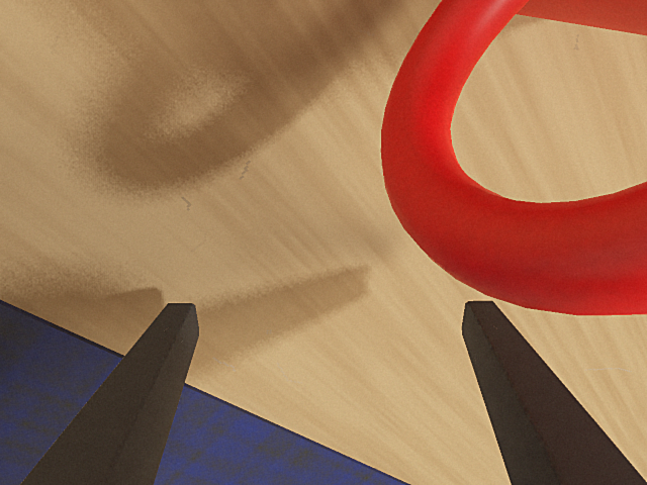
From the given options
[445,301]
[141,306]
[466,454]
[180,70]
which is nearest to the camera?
[180,70]

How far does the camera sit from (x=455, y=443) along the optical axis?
0.166 m

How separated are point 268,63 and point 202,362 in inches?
2.83

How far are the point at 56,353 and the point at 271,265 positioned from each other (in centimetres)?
5.0

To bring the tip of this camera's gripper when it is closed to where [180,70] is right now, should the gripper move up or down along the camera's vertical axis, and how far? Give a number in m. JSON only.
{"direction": "up", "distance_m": 0.046}

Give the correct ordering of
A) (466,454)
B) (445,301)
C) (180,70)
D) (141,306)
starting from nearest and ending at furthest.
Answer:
(180,70), (141,306), (445,301), (466,454)

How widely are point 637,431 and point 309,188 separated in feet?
0.590

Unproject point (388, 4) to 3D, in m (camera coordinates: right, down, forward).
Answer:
(0.012, -0.044, 0.091)

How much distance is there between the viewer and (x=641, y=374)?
0.176 meters

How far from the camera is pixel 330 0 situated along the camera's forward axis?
8.8 centimetres

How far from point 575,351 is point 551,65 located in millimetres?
96

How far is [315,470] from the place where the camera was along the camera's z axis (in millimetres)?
151

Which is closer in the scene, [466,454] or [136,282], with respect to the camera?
[136,282]

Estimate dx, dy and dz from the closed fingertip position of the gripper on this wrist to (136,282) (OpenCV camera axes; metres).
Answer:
(-0.041, -0.007, 0.005)

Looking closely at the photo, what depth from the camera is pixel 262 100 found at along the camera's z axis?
0.306ft

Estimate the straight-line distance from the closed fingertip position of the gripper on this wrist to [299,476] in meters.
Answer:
0.076

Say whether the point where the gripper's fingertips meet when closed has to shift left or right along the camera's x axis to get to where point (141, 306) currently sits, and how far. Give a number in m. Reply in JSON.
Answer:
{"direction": "left", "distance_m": 0.042}

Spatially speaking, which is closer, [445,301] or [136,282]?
[136,282]

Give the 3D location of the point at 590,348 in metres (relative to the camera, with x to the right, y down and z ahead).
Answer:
(0.087, 0.034, 0.160)

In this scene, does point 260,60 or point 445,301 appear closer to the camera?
point 260,60

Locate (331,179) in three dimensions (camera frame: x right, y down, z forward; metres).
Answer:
(0.002, -0.014, 0.105)

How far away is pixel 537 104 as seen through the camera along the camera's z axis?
0.359 ft

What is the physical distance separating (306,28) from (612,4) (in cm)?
4.9

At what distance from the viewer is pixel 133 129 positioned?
9.0 centimetres

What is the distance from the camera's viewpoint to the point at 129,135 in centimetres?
9.0

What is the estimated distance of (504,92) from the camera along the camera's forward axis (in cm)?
10.6

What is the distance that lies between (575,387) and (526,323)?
0.144ft
